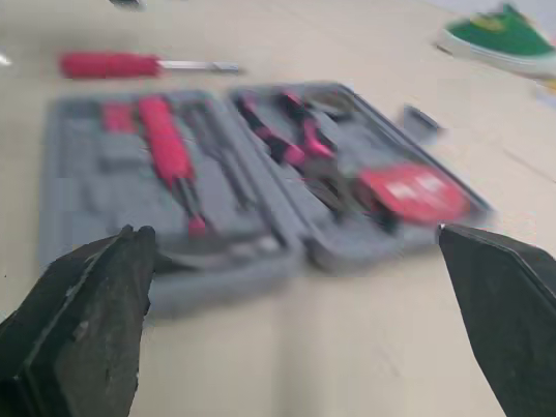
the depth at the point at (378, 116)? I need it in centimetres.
Maybe 32.8 centimeters.
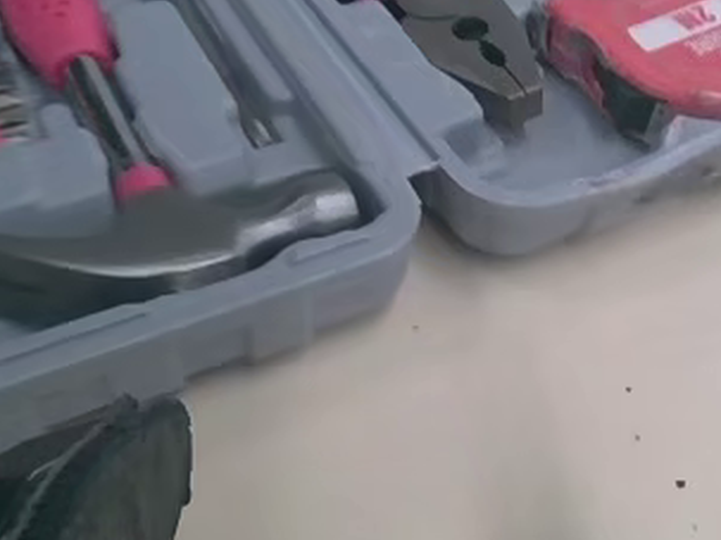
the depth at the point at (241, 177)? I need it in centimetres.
Maybe 19.8 centimeters.
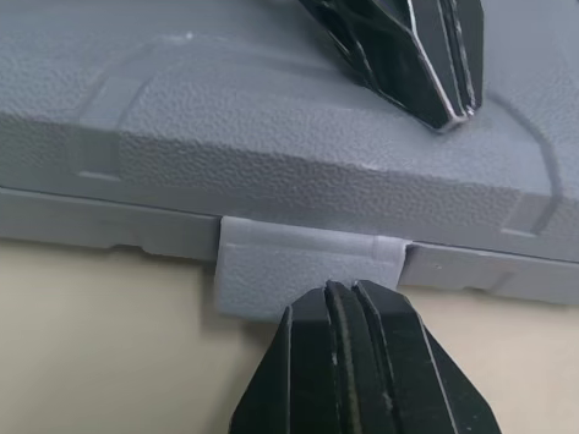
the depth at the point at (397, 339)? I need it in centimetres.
Maybe 6.9 centimeters.
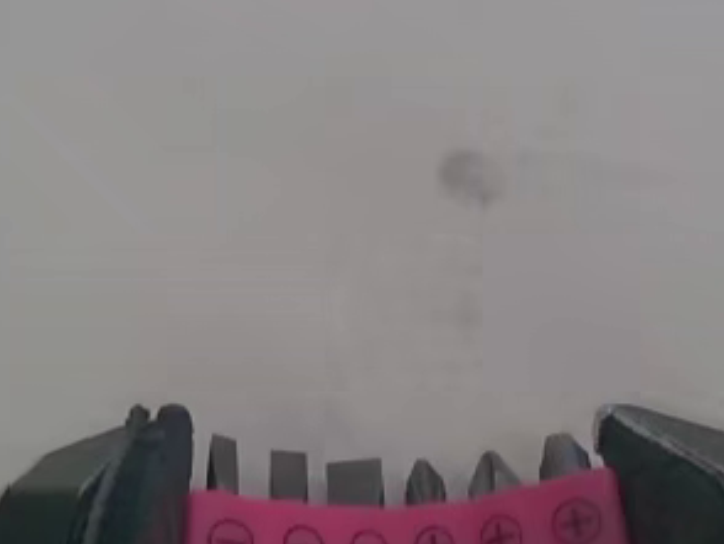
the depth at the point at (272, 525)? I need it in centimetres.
Maybe 9.4 centimeters.
